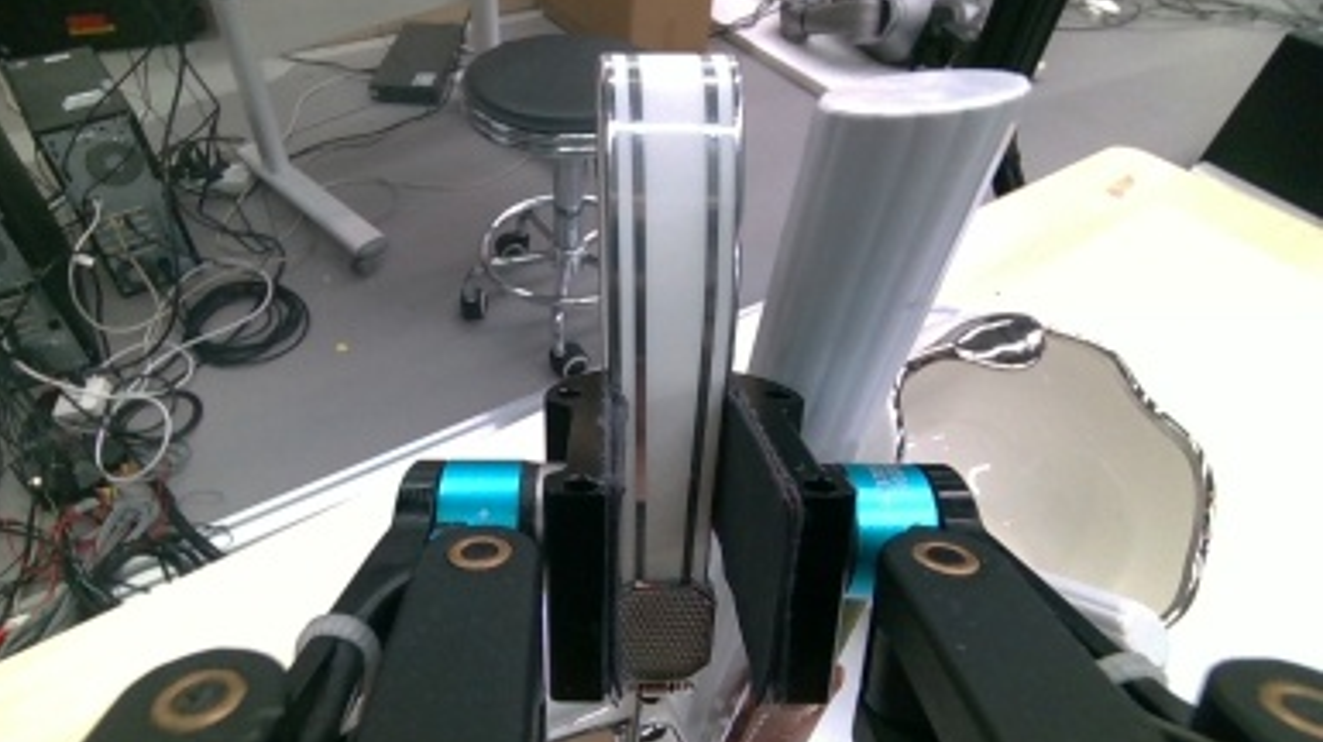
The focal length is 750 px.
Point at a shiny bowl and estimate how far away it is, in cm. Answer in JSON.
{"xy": [1053, 455], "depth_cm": 30.3}
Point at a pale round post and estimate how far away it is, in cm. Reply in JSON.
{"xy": [877, 249], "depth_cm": 8.2}
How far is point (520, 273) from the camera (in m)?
1.452
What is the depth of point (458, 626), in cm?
6.2
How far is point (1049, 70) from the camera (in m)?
2.084
